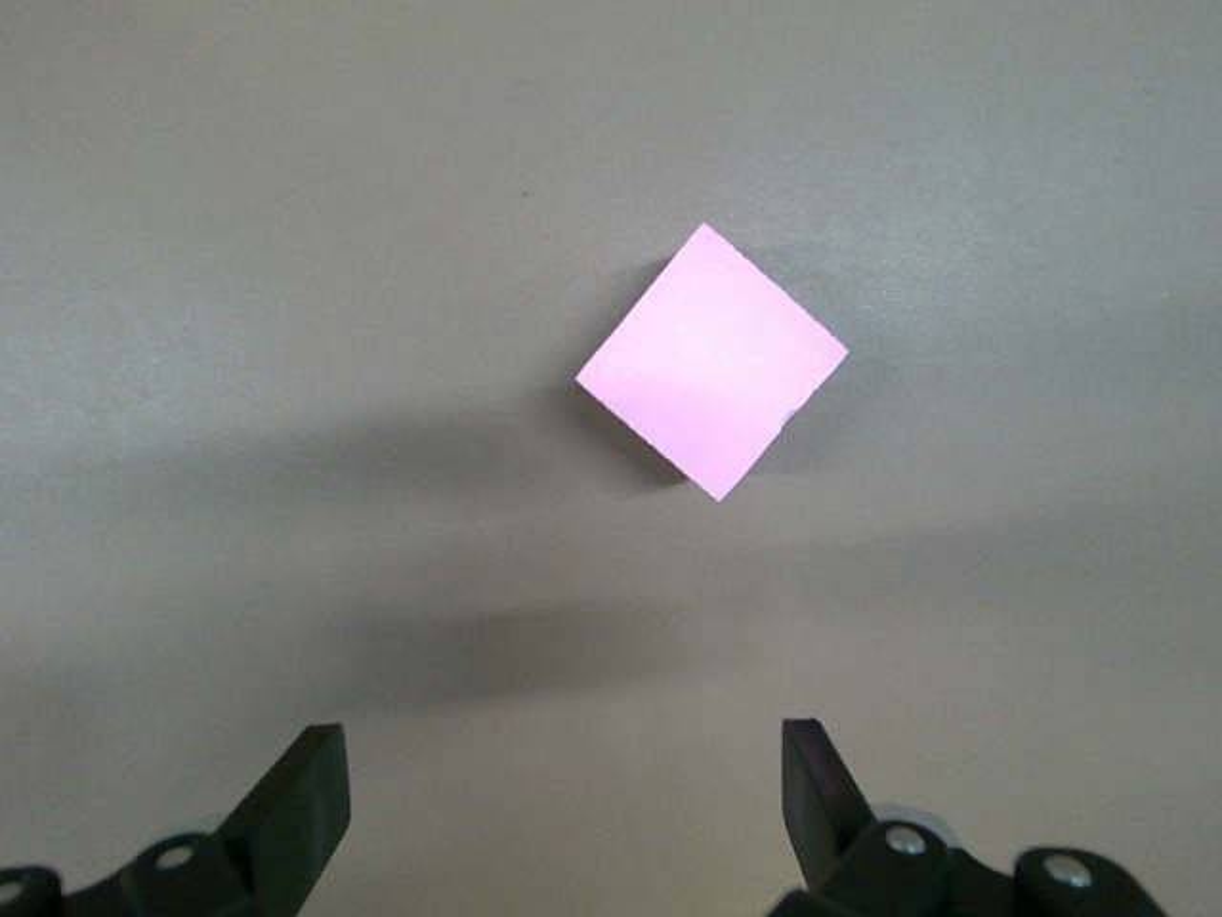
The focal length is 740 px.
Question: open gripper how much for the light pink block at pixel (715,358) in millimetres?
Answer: roughly 58 mm

